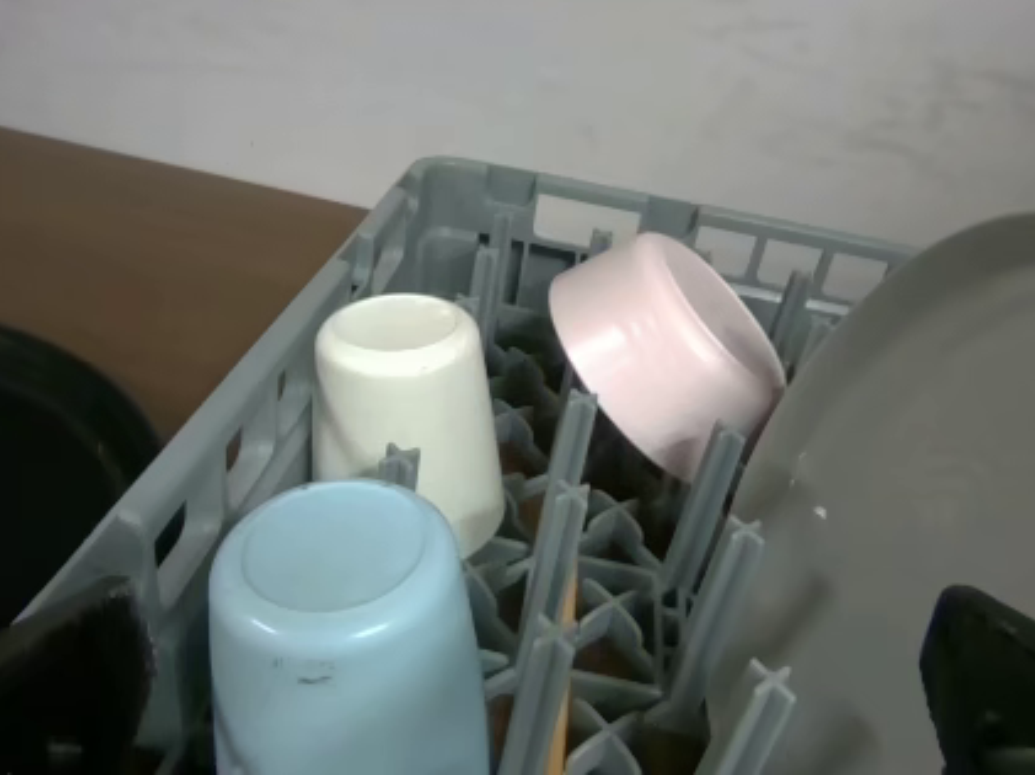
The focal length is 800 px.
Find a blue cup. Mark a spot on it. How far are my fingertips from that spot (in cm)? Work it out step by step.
Where the fingertips would meet: pixel (524, 623), depth ≈ 9.5 cm
Blue cup: pixel (338, 628), depth ≈ 16.2 cm
Forward = object depth - fingertip depth = 16.2 - 9.5 = 6.7 cm
Right of the fingertips ≈ -3.8 cm
Down from the fingertips ≈ 2.6 cm
Total distance = √(forward² + right² + down²) = √(6.7² + (-3.8)² + 2.6²) = 8.1 cm
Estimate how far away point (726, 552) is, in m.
0.243
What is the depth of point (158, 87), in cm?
63.1
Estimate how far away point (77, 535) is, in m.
0.302
